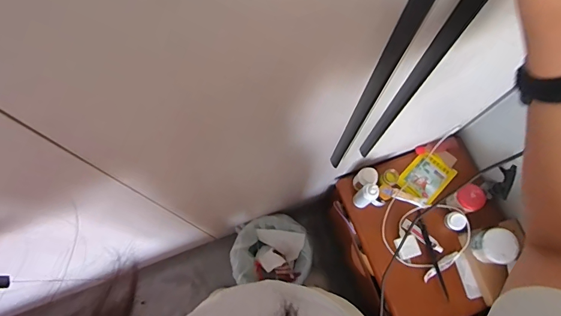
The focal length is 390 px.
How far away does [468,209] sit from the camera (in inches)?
40.77

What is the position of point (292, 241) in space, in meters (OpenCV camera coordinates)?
(0.040, 0.285, 1.334)

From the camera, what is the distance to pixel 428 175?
3.704 ft

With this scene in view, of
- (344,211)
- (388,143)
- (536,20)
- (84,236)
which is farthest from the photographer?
(344,211)

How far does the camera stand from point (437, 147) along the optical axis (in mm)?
1127

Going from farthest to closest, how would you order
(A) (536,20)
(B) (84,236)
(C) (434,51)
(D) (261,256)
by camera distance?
(D) (261,256) > (B) (84,236) > (C) (434,51) > (A) (536,20)

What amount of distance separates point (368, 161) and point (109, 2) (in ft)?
2.815

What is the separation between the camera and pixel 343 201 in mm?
1170

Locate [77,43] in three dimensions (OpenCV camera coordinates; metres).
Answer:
(-0.177, -0.100, 0.342)

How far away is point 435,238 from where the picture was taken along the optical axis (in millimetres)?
1109

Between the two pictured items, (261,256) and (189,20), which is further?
(261,256)

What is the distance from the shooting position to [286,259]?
4.321 ft

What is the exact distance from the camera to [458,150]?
1.146m

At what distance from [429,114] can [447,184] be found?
10.94 inches

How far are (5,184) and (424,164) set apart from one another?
100.2 cm

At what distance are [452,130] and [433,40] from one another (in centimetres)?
65.3

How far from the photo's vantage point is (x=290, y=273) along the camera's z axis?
4.234 feet

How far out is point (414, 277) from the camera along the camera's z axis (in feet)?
3.447

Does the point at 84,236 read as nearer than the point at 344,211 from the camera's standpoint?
Yes

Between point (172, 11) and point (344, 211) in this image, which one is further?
point (344, 211)

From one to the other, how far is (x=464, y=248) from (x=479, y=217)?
9.1cm

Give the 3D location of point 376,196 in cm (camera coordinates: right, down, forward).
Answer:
(24.3, 9.8, 100.4)

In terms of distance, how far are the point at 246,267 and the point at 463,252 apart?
64.7cm
